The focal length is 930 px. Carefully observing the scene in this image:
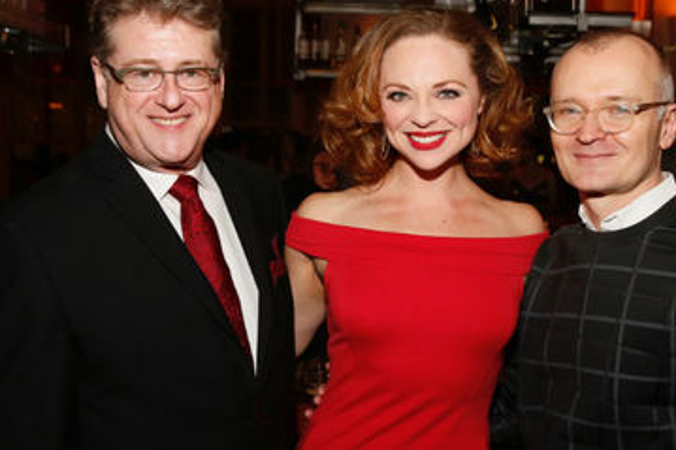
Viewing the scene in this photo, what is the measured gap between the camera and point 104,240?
5.38ft

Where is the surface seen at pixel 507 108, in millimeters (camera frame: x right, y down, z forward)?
(396, -273, 2152)

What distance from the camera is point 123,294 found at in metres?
1.62

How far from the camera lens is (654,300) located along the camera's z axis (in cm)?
146

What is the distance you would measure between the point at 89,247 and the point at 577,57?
897 millimetres

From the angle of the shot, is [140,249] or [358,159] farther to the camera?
[358,159]

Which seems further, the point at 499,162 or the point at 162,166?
the point at 499,162

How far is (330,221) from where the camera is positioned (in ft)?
6.72

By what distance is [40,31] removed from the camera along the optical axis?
20.7 ft

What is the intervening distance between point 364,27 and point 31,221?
20.2 feet

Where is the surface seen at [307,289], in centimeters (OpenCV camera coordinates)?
(-7, 15, 214)

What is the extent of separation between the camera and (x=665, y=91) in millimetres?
1577

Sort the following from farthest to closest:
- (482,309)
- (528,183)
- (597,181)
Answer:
(528,183) → (482,309) → (597,181)

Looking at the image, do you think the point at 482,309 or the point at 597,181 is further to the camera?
the point at 482,309

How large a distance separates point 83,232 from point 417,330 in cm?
67

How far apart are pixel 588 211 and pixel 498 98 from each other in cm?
55

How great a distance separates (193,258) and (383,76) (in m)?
0.60

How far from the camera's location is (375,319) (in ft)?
6.22

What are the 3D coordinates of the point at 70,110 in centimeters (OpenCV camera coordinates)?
(-327, -141, 1185)

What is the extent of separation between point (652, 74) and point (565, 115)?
162 millimetres

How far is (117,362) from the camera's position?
1614 millimetres

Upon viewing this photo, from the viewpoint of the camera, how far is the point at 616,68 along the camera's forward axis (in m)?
1.55

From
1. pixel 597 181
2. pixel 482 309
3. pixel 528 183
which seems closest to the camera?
pixel 597 181
